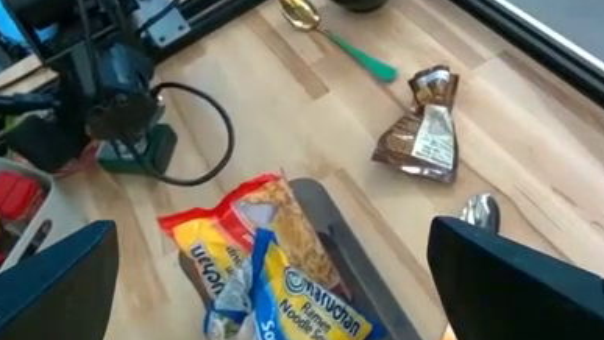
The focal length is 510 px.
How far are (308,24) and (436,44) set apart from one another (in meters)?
0.159

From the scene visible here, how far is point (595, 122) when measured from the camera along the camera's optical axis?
50.6 cm

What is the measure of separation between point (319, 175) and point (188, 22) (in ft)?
1.072

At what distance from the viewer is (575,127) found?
0.507m

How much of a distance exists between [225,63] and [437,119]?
0.945ft

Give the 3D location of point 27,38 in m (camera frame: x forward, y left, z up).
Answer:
(0.397, 0.230, 0.111)

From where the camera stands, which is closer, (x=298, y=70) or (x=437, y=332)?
(x=437, y=332)

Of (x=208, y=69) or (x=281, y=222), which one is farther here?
(x=208, y=69)

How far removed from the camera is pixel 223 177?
561mm

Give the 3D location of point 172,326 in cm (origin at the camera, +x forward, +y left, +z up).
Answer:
(47.9, 12.5, -15.1)

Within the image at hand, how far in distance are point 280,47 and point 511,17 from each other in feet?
0.870

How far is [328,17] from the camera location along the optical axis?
0.662 meters

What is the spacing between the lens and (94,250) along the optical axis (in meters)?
0.088

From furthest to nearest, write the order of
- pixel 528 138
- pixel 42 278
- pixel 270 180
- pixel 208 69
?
pixel 208 69, pixel 528 138, pixel 270 180, pixel 42 278

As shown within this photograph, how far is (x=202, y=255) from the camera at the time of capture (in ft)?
1.334

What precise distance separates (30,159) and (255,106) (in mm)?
259

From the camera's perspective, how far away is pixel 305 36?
65.4 cm

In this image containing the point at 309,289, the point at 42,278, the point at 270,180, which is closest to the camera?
the point at 42,278

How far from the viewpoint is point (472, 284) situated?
0.097 m

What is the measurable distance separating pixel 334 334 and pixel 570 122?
308mm

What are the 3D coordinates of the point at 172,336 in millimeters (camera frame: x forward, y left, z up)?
(474, 124, -158)

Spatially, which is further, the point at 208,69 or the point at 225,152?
the point at 208,69

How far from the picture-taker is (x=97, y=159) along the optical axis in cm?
57.4
